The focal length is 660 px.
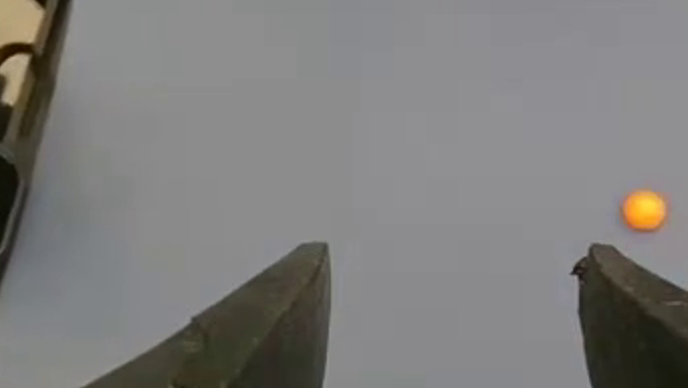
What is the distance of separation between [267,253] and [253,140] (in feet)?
0.171

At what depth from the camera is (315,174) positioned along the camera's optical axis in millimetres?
270

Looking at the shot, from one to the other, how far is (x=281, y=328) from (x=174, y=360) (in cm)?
1.3

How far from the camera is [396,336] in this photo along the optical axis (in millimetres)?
236

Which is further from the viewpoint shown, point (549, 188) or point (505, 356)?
point (549, 188)

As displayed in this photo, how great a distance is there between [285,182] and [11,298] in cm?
11.5

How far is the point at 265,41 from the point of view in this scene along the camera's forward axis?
0.998 ft

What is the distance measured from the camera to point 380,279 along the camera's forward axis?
0.807ft

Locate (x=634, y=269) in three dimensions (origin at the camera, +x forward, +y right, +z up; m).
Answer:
(0.093, 0.042, -0.011)

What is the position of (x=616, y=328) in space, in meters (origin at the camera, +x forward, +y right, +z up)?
(0.088, 0.038, -0.018)

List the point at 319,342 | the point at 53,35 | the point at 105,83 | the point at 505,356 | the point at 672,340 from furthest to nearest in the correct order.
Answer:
the point at 53,35 → the point at 105,83 → the point at 505,356 → the point at 319,342 → the point at 672,340

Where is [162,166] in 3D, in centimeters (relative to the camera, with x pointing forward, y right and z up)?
(28.3, -7.6, 1.2)

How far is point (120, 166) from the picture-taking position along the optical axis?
28.6cm

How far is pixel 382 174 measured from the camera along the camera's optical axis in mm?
265

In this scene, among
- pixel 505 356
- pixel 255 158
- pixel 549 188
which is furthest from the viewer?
pixel 255 158

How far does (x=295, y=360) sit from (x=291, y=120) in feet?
0.685

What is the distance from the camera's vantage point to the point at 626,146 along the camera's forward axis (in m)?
0.252

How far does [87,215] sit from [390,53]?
0.145m

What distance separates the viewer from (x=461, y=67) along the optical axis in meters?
0.281

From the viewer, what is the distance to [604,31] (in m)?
0.277

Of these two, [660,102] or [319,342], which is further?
[660,102]

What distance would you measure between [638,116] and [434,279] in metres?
0.108

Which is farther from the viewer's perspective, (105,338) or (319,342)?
(105,338)
